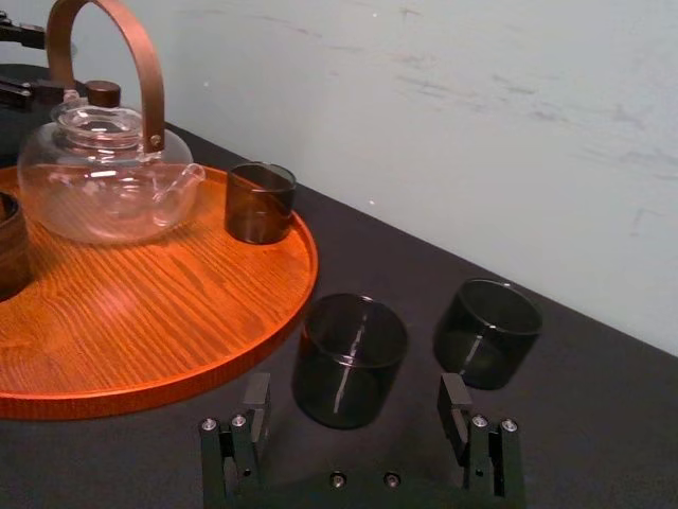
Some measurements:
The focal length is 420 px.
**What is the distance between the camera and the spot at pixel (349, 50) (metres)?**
About 0.473m.

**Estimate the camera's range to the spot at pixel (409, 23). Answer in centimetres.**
Depth: 43.0cm.

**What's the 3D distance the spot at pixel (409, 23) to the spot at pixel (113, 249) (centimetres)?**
Somewhere around 36.4cm.

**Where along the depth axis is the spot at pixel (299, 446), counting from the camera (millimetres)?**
About 245mm.

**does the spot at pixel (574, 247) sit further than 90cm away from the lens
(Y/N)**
N.

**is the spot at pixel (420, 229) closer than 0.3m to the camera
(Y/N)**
N.

